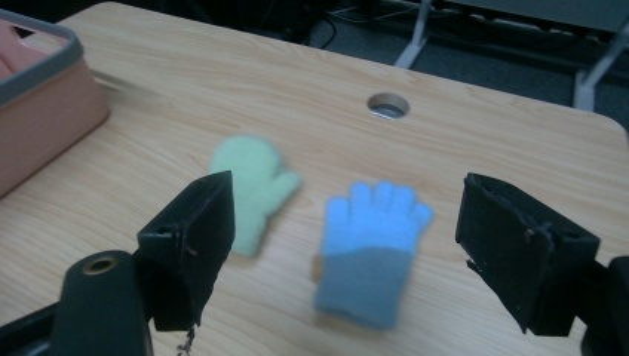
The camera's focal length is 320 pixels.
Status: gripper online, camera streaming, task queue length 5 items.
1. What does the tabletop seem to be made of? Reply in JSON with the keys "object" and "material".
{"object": "tabletop", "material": "wood or wood-look laminate"}
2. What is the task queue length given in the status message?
5 items
3. Before I pick it up, is the bright blue fingered glove near (371, 245) wider than 0.15 m? True or false?
false
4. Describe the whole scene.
A pale green mitten and a blue fingered glove with a greyish lower part lie on a light wood-grain table. Part of a pink bin with a grey rim is at the left edge, and there is a round hole in the tabletop towards the back. Two dark gripper fingers reach in from the left and right sides of the view.
